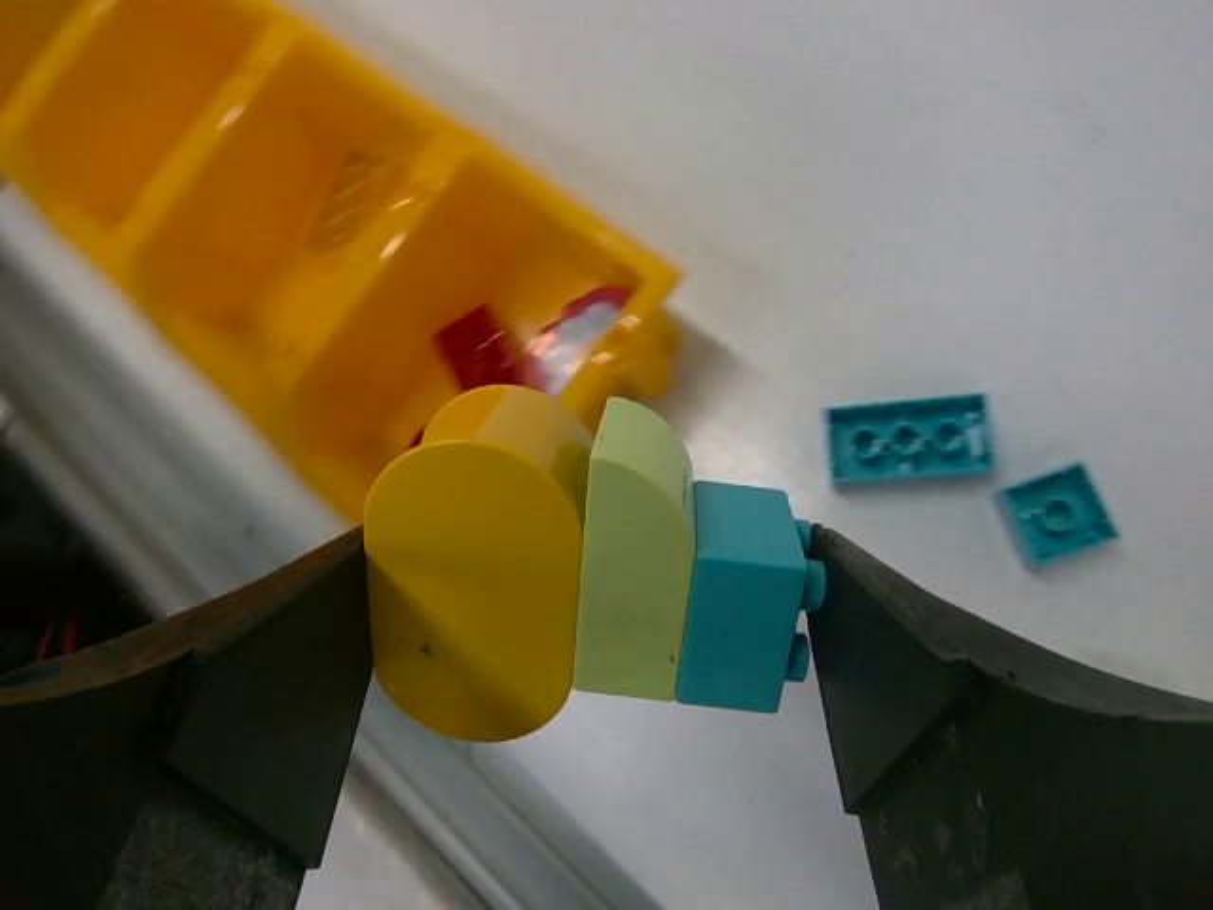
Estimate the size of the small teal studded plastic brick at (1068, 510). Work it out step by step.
Actual size ≈ 3.4 cm
Edge pixels: (1012, 532), (1101, 498)
Size in pixels = √((1101 − 1012)² + (532 − 498)²) = 95 px
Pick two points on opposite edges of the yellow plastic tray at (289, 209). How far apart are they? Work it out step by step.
Actual size ≈ 17.2 cm
Edge pixels: (212, 378), (404, 91)
Size in pixels = √((404 − 212)² + (378 − 91)²) = 345 px
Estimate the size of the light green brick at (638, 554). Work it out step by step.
Actual size ≈ 5.2 cm
Edge pixels: (628, 695), (649, 409)
Size in pixels = √((649 − 628)² + (695 − 409)²) = 287 px
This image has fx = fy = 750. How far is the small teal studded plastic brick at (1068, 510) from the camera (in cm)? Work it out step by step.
Depth = focal length × actual size / size in pixels = 750 × 3.4 / 95 = 26.8 cm
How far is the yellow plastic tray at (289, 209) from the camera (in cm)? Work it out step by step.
Depth = focal length × actual size / size in pixels = 750 × 17.2 / 345 = 37.4 cm
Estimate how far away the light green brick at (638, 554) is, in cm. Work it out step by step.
Depth = focal length × actual size / size in pixels = 750 × 5.2 / 287 = 13.6 cm
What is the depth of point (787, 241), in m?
0.350
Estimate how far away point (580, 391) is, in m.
0.282
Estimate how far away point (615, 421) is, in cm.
13.5
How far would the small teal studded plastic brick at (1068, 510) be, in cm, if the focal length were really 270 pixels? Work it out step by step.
Depth = focal length × actual size / size in pixels = 270 × 3.4 / 95 = 9.7 cm
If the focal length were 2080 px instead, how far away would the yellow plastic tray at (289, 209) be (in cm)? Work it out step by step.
Depth = focal length × actual size / size in pixels = 2080 × 17.2 / 345 = 103.7 cm
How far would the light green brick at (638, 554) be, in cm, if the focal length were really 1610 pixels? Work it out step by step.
Depth = focal length × actual size / size in pixels = 1610 × 5.2 / 287 = 29.2 cm
